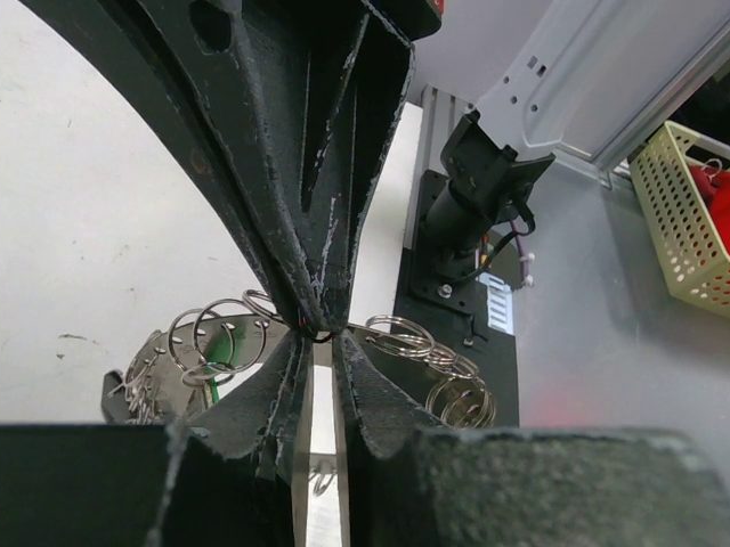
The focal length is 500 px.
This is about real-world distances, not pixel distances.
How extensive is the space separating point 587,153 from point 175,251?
625 mm

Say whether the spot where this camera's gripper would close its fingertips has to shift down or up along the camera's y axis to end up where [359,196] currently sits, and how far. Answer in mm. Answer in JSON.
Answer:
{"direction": "up", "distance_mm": 42}

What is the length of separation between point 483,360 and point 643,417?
180 mm

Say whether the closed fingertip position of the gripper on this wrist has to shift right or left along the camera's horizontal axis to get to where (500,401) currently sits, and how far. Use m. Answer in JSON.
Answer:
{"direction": "right", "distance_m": 0.131}

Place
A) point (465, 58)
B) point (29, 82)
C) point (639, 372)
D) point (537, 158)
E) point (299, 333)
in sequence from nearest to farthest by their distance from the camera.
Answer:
1. point (299, 333)
2. point (537, 158)
3. point (29, 82)
4. point (639, 372)
5. point (465, 58)

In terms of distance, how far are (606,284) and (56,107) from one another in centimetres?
63.2

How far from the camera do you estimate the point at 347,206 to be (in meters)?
0.140

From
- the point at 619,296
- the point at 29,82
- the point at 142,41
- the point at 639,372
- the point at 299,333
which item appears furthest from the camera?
the point at 619,296

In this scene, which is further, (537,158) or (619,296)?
(619,296)

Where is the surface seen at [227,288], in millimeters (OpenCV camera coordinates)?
(-116, 13, 410)

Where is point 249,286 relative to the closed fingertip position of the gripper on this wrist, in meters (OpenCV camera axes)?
(-0.087, -0.009, 0.271)

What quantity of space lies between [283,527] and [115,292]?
1.180 feet

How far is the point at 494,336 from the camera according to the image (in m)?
0.493

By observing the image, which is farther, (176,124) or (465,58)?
(465,58)

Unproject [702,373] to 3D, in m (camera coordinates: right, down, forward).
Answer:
(0.378, 0.113, 0.580)

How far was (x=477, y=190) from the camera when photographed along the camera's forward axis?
0.448 metres

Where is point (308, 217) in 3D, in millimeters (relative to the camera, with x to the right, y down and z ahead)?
(-15, -15, 129)

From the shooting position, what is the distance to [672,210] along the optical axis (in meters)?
0.680

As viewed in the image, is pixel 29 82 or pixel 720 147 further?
pixel 720 147

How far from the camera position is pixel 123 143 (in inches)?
18.19

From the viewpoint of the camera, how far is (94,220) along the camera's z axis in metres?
0.400

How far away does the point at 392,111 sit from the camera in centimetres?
14.1

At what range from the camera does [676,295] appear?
2.120 ft

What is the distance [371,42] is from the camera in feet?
0.452

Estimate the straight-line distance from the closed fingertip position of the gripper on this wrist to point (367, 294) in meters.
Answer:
0.316

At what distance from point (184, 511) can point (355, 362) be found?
0.264 ft

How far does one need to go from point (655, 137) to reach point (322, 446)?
2.245 ft
